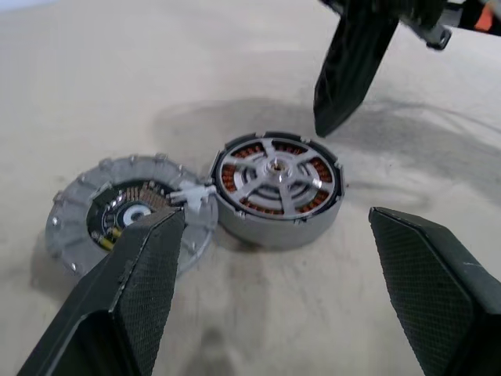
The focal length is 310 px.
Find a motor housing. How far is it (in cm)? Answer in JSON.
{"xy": [279, 226], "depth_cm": 17.7}
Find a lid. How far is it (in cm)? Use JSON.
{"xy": [126, 215], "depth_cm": 16.3}
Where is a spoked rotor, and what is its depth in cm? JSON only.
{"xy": [277, 180], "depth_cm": 19.5}
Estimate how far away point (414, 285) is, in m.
0.08
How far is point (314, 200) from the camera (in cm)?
18.7
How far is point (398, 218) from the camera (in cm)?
8.8
